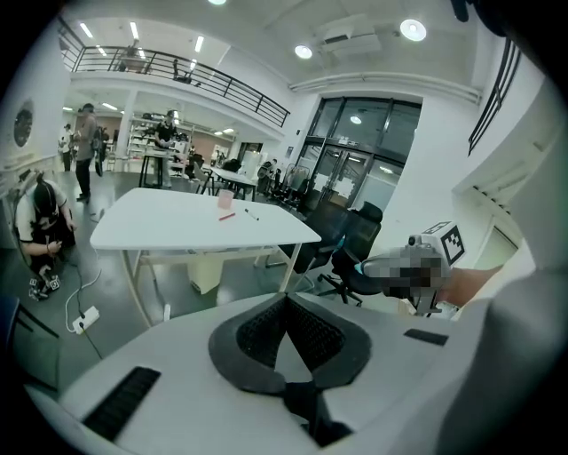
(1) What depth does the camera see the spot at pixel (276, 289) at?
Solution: ~1.33 m
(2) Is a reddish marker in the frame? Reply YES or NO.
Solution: YES
